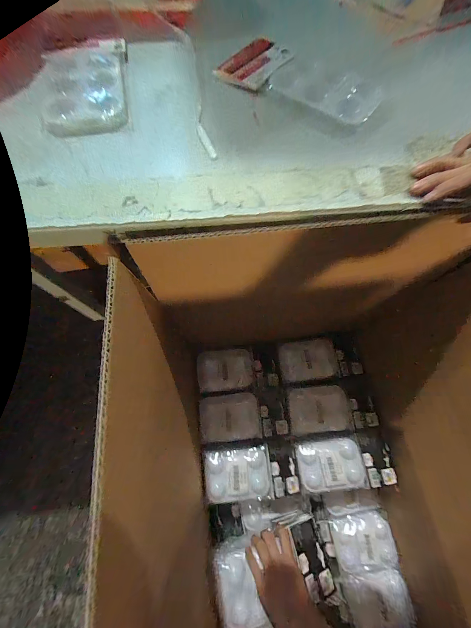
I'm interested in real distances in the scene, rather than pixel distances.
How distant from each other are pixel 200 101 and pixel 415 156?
0.246 m

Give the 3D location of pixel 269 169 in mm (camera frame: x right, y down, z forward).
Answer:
(35, -150, 256)

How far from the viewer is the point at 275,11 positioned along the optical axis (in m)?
0.448

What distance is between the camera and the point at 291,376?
0.567m

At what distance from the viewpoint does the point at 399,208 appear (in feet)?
0.782

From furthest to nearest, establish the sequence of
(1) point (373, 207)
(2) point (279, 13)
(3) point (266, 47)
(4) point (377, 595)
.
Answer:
(4) point (377, 595), (2) point (279, 13), (3) point (266, 47), (1) point (373, 207)

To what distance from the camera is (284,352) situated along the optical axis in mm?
582

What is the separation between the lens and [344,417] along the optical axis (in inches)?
21.18

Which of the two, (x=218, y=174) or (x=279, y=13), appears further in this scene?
(x=279, y=13)

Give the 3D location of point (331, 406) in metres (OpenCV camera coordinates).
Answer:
(0.213, 0.206, 0.546)

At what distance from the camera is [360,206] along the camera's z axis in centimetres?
23.6

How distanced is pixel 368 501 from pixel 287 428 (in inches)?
11.36

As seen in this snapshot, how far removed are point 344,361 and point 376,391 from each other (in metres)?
0.089

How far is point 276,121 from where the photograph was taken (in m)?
0.286

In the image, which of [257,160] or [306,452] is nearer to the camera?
[257,160]

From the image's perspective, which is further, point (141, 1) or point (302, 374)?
point (302, 374)

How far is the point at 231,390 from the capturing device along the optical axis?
0.546m

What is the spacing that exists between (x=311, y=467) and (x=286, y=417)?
10.7 centimetres

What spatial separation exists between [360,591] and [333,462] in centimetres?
27.5

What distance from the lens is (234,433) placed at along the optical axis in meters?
0.515

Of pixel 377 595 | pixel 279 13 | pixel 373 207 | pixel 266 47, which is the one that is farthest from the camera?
pixel 377 595

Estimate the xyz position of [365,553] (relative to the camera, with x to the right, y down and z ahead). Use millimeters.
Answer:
(279, 515, 528)

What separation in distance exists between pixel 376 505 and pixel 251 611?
0.366 m
